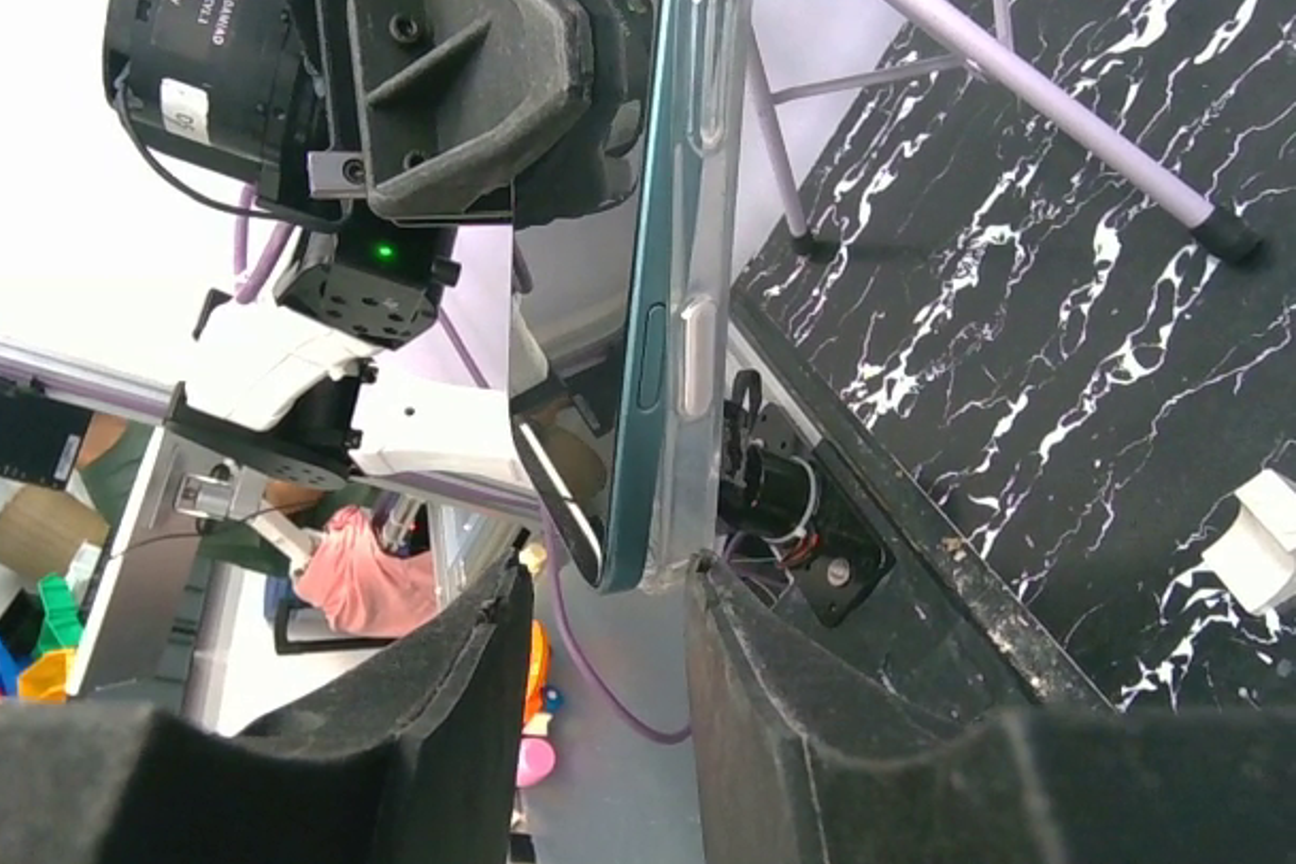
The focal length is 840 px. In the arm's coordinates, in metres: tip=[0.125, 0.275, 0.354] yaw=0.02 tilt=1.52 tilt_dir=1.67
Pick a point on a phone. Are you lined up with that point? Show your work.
Phone: at (588, 428)
Spot straight below the gripper: (607, 568)
Offset right in the picture: about 0.013 m (measured parallel to the ground, though from here the point appears left of the landing spot)
Offset up in the picture: about 0.018 m
Picture right, in the arm's axes = (cos(yaw), sin(yaw)) = (cos(0.02), sin(0.02)) = (1.000, 0.020)
Picture up, in the arm's axes = (-sin(yaw), cos(yaw)) = (-0.020, 1.000)
Move = offset right * picture right + offset up * picture up = 0.013 * (1.000, 0.020) + 0.018 * (-0.020, 1.000) = (0.013, 0.018) m
New position = tip + move = (0.125, 0.275) + (0.013, 0.018) = (0.138, 0.293) m
Length of the move = sqrt(0.013^2 + 0.018^2) = 0.022 m
Lined up (within 0.02 m)? 0.022 >= 0.02, so no
